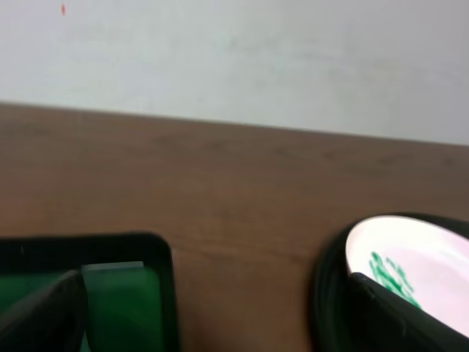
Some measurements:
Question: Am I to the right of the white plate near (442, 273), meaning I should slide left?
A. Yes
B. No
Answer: B

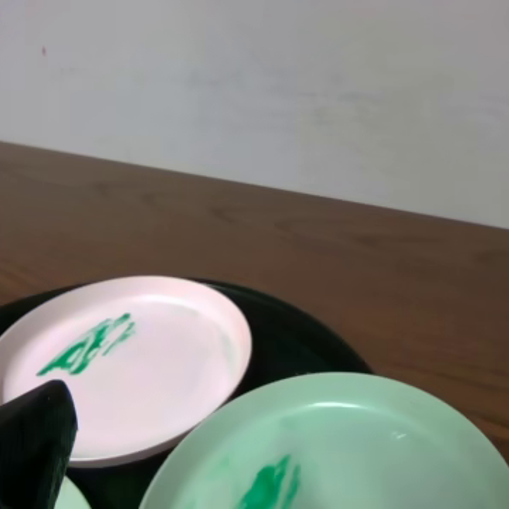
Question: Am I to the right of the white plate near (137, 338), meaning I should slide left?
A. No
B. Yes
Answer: B

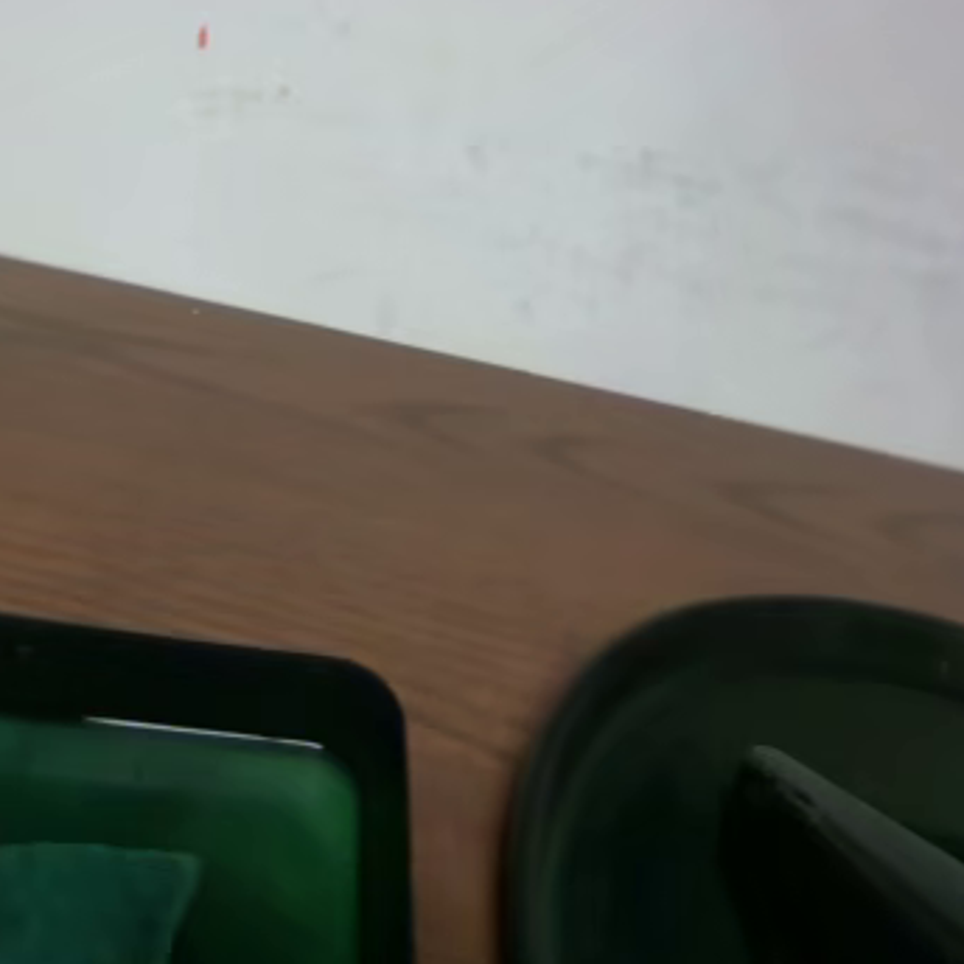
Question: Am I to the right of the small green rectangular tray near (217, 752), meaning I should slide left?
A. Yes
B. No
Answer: A

